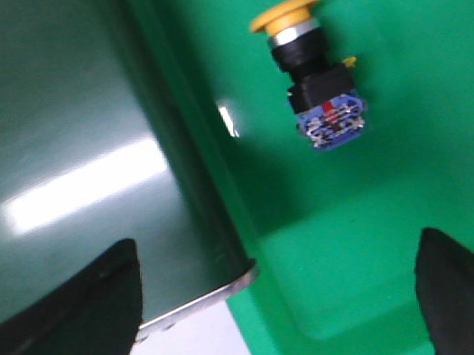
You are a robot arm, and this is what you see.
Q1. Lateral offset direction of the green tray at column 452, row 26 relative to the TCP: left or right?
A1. That's right.

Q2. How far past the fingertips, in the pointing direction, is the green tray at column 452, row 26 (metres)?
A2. About 0.162 m, forward only.

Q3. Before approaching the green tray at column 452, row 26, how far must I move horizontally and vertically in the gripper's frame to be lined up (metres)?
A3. Shift 0.096 m to the right and 0.046 m up.

